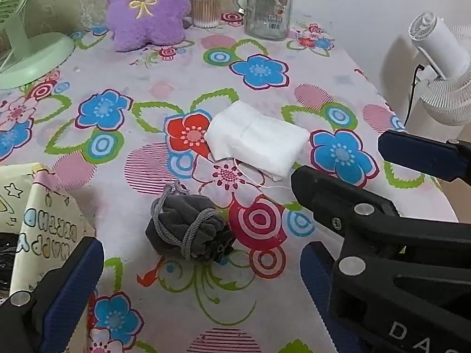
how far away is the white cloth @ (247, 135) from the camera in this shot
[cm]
26.4
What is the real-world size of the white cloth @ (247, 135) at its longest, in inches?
3.4
